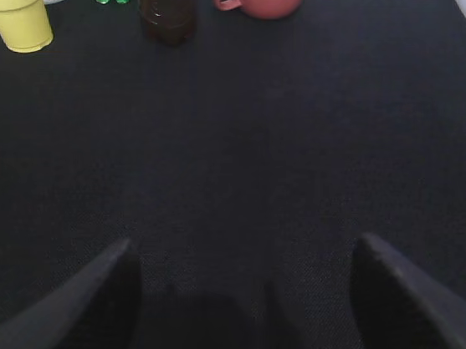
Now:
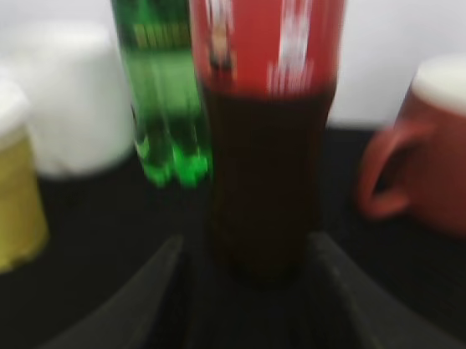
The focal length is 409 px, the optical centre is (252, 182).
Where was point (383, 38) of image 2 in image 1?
out of view
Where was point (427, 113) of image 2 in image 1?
out of view
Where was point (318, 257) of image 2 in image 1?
on the gripper
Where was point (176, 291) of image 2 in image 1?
on the gripper
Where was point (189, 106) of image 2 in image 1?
out of view
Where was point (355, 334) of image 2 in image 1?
on the gripper
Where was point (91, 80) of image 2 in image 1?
out of view
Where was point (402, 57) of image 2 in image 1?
out of view
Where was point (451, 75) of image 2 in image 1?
out of view
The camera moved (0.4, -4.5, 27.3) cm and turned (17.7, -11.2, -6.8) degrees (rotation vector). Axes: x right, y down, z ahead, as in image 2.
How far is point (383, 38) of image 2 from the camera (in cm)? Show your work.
Same point in image 1: out of view, so can't triangulate
Estimated depth ≈ 33.7 cm
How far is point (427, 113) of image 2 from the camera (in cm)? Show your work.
Same point in image 1: out of view, so can't triangulate
Estimated depth ≈ 22.0 cm
